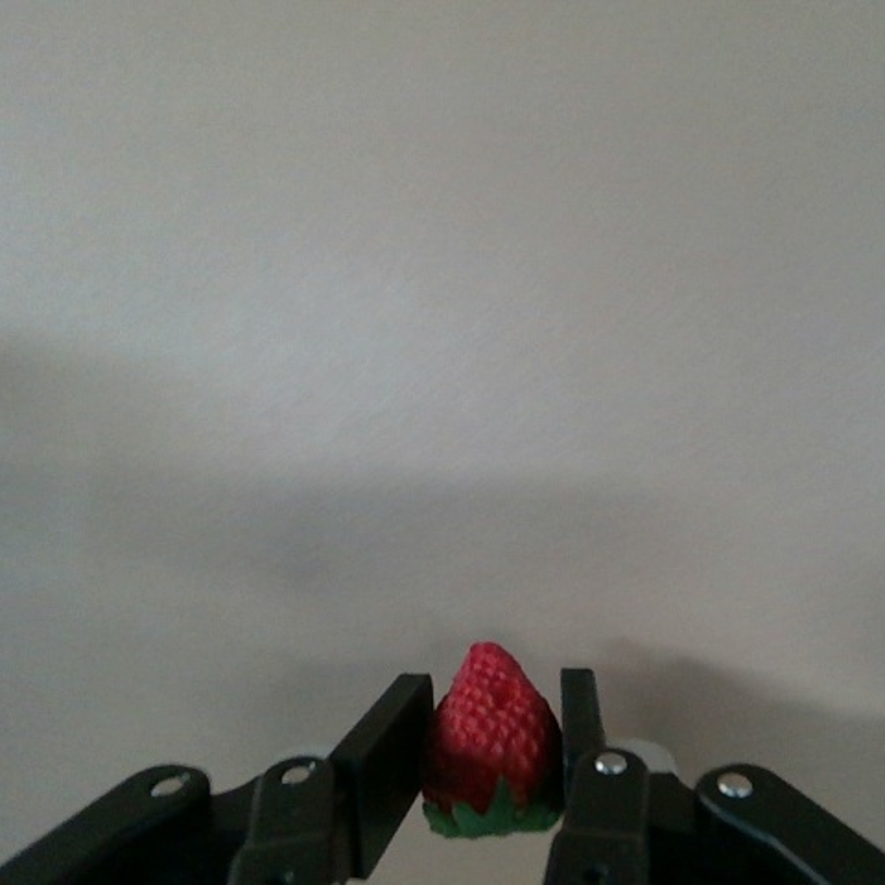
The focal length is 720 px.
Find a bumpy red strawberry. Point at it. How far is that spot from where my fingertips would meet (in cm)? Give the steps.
Where the fingertips would meet: at (490, 705), depth ~ 16.4 cm
Bumpy red strawberry: at (489, 736), depth ~ 12.9 cm
Forward = object depth - fingertip depth = 12.9 - 16.4 = -3.5 cm
Right of the fingertips ~ 0.2 cm
Down from the fingertips ~ -0.7 cm
Straight-line distance = sqrt(forward**2 + right**2 + down**2) = sqrt((-3.5)**2 + 0.2**2 + (-0.7)**2) = 3.6 cm
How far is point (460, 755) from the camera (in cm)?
12.8
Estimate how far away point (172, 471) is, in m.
0.245
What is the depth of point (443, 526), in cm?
21.4
